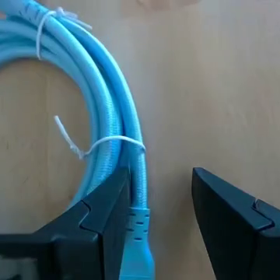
For the next grasp on the plug at (137, 243), shift left or shift right?
With the gripper as reference, the plug at (137, 243) sits to the left.
For the tool to point directly at the plug at (137, 243), does it move up or down in the camera picture?
To be aimed dead at the plug at (137, 243), I should move in my camera view down.
